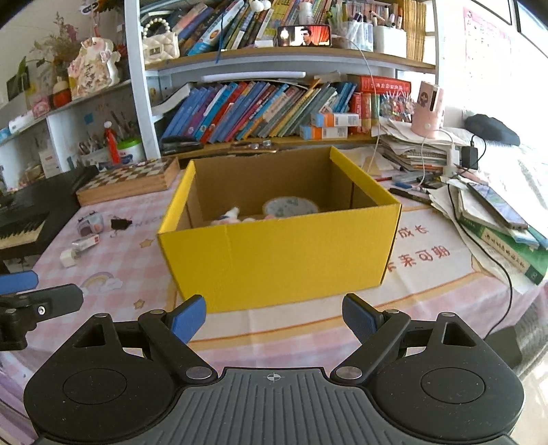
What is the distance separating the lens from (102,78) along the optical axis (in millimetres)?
488

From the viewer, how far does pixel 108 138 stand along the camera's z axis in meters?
0.612

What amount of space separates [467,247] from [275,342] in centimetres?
35.0

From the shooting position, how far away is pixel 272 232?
0.747 ft

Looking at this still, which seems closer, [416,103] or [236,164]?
[236,164]

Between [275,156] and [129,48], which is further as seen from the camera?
[129,48]

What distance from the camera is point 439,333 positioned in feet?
0.215

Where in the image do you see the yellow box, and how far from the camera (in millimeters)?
[279, 255], 244 millimeters

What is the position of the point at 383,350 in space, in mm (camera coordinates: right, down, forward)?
(30, 32, 63)

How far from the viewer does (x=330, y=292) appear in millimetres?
288

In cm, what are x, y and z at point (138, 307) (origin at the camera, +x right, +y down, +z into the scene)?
(-17.7, 9.1, 28.8)

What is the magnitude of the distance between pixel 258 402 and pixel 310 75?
2.921 ft

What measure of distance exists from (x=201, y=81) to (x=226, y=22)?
200 mm

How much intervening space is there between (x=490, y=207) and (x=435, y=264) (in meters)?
0.192

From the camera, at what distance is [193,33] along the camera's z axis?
534 millimetres

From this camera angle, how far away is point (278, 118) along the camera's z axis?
738 millimetres

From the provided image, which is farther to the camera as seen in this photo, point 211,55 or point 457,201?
point 211,55

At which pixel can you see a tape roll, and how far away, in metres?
(290, 206), 0.414 metres

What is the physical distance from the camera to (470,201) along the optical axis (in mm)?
383
